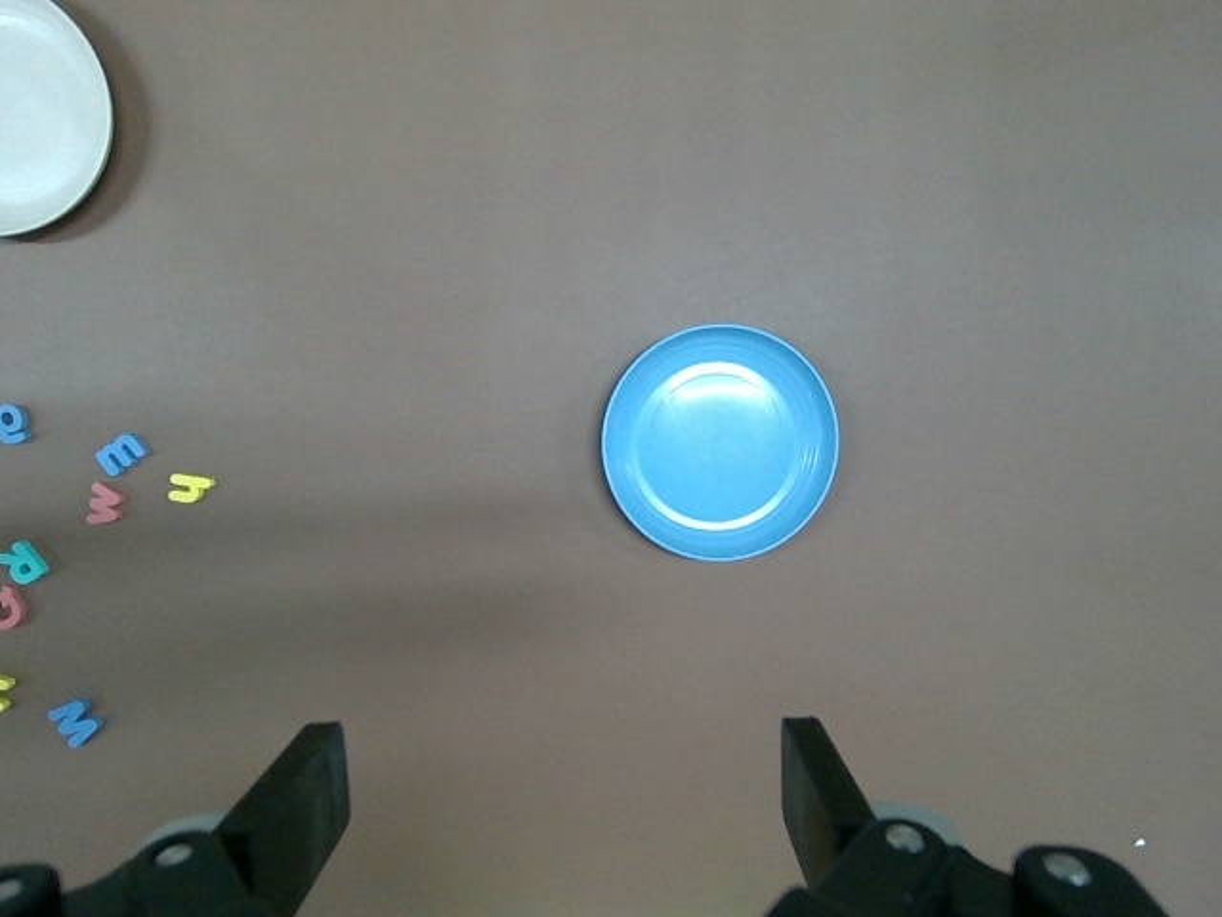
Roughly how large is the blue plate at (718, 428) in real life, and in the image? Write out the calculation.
Real size: about 19.6 cm
Opposite edges: (719, 325), (719, 560)
Size in the image = 560 - 325 = 235 px
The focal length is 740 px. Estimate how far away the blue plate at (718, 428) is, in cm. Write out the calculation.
Depth = focal length * real size / size in the image = 740 * 19.6 / 235 = 61.7 cm
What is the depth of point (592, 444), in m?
0.63
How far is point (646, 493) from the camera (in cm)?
62.8
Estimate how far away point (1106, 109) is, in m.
0.61
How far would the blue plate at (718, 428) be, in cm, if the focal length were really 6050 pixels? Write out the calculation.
Depth = focal length * real size / size in the image = 6050 * 19.6 / 235 = 504.6 cm
